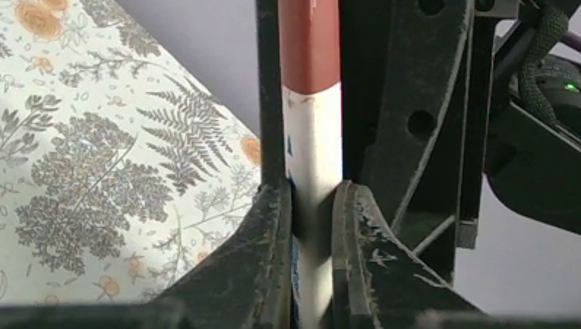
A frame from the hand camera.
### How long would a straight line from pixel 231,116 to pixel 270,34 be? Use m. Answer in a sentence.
In the real scene, pixel 231,116 and pixel 270,34 are separated by 0.479 m, point to point.

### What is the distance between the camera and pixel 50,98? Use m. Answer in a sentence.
From the viewpoint of this photo, pixel 50,98 is 0.489 m away.

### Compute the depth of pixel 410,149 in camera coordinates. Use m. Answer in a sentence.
The depth of pixel 410,149 is 0.165 m.

